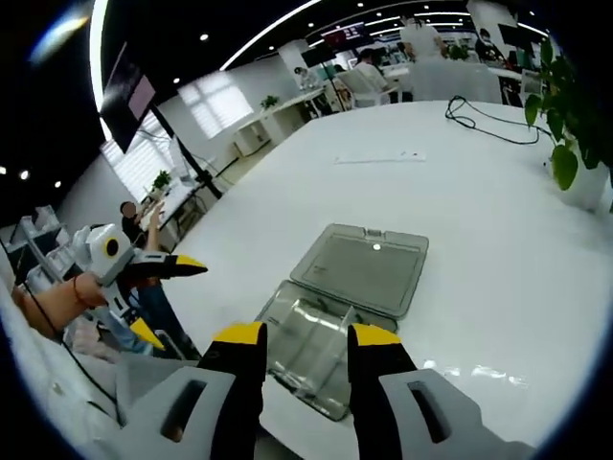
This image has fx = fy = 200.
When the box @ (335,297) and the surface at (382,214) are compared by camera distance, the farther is the surface at (382,214).
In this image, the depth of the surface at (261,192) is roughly 63.1 cm.
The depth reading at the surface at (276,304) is 25.8 cm.
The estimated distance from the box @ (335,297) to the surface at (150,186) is 514.5 cm.
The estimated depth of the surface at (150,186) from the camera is 361.3 cm.
